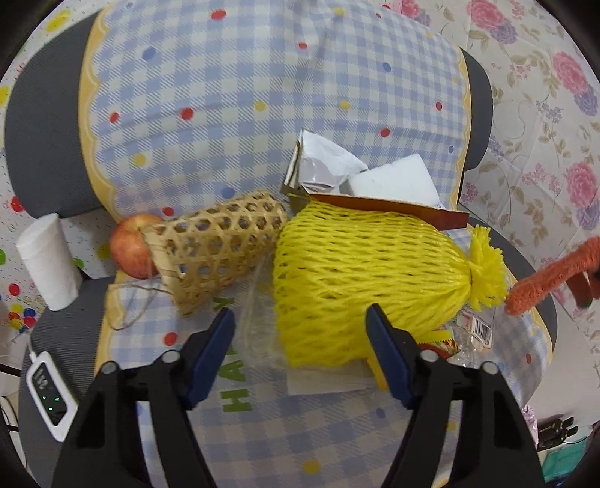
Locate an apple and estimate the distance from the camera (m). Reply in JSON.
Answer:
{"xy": [129, 248], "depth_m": 0.196}

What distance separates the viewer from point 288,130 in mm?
217

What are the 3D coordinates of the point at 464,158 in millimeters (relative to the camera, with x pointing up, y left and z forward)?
(179, -314, 329)

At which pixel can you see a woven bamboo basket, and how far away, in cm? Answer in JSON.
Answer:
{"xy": [218, 248], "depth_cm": 17.5}

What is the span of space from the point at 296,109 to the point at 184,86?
117mm

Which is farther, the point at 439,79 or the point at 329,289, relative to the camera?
the point at 439,79

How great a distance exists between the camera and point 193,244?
16.3cm

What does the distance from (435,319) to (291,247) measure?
0.356ft

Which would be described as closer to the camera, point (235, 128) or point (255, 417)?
point (255, 417)

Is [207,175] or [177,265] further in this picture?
[207,175]

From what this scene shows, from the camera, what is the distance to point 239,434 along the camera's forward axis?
0.125 m

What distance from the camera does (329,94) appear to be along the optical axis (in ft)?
0.710

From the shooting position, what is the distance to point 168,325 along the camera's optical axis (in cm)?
18.9

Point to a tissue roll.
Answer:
(49, 263)

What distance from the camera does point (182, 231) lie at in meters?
0.163

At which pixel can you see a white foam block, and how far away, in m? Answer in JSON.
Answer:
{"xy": [394, 184], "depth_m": 0.251}

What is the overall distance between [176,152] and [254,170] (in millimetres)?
86

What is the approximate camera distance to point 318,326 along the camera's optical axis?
0.413ft

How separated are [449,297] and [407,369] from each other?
0.085 metres

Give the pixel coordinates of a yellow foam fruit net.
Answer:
[368,278]

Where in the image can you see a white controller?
[49, 394]

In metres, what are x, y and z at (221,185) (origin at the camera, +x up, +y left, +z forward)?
(0.073, 0.084, 0.232)

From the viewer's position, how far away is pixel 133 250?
19.7 centimetres
